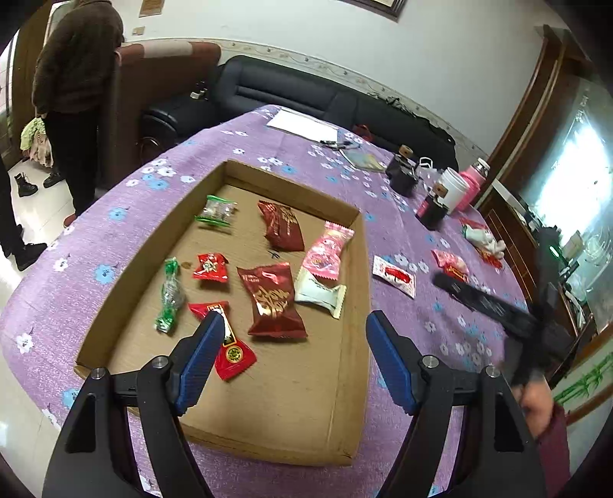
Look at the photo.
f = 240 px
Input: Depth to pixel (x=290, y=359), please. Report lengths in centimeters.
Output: About 18.5 cm
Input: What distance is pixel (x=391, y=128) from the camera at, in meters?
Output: About 1.315 m
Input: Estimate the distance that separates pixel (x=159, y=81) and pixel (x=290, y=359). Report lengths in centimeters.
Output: About 146.2 cm
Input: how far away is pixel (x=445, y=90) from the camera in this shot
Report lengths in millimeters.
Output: About 1183 mm
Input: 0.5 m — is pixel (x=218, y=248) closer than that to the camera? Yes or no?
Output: Yes
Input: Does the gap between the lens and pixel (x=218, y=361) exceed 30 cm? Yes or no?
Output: No
